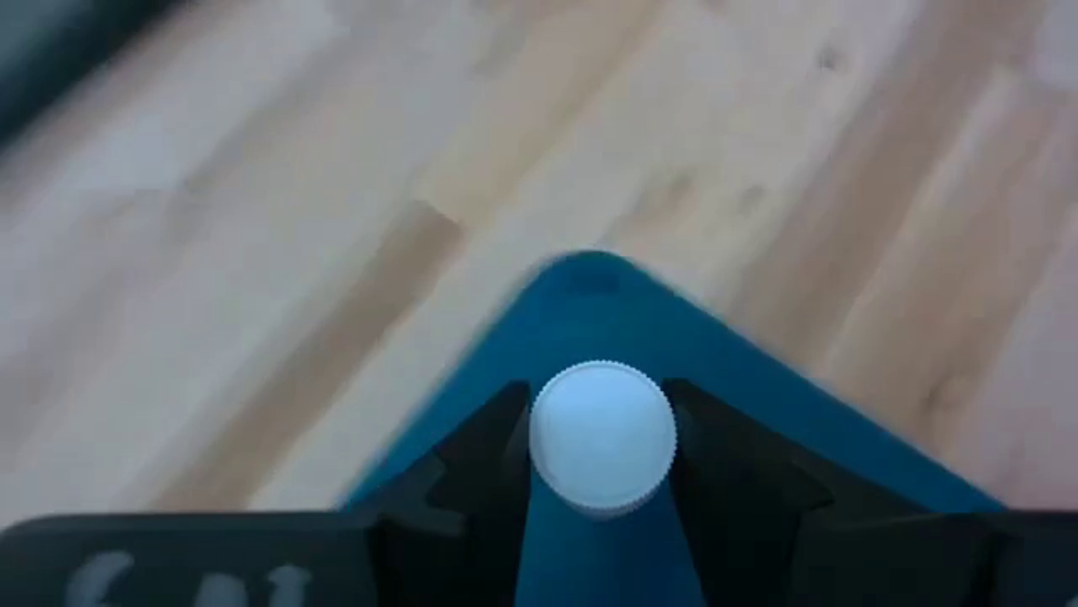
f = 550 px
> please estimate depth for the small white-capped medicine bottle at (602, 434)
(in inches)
3.6 in
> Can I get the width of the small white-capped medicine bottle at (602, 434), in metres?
0.024 m
